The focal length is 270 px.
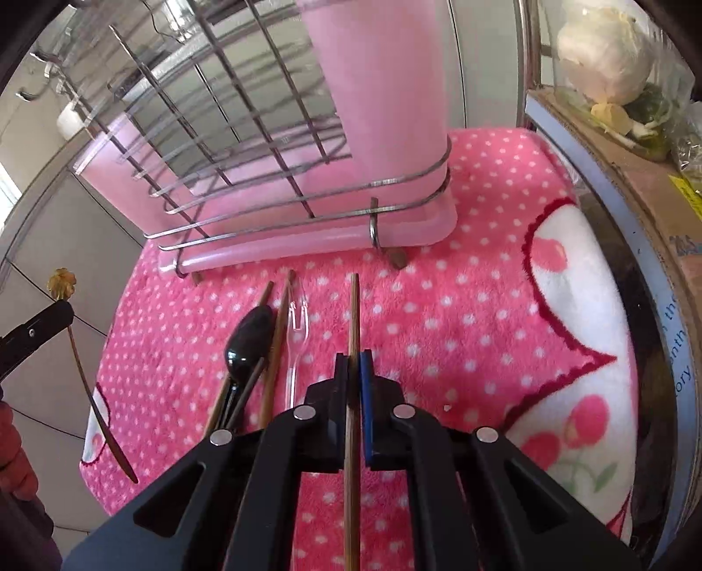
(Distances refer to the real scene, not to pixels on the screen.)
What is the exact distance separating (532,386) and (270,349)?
0.160 m

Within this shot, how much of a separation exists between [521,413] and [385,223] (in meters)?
0.131

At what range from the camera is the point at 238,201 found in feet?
0.677

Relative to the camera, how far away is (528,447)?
0.326ft

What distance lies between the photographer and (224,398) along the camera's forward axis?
15.9 centimetres

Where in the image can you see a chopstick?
(352, 320)

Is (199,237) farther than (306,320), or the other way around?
(199,237)

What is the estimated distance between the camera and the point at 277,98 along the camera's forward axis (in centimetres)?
68.7

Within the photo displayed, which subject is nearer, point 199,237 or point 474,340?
point 474,340

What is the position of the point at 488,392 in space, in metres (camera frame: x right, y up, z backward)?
(0.072, -0.054, -0.122)

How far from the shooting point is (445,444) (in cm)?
6.3

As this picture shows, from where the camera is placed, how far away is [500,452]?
0.057 m

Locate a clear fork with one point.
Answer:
(293, 347)

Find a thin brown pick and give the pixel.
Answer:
(110, 441)

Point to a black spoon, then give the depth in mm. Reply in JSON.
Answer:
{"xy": [246, 347], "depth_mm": 165}

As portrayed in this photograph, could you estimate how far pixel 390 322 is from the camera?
0.160m

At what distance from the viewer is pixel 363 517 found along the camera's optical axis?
106mm

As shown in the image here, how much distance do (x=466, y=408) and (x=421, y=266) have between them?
3.72 inches

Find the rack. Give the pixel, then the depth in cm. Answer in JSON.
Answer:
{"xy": [272, 206], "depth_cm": 15.8}

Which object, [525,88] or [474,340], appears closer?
[474,340]

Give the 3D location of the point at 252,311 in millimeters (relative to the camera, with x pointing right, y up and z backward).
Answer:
(-71, -15, -183)

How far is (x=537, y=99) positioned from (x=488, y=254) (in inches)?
11.42
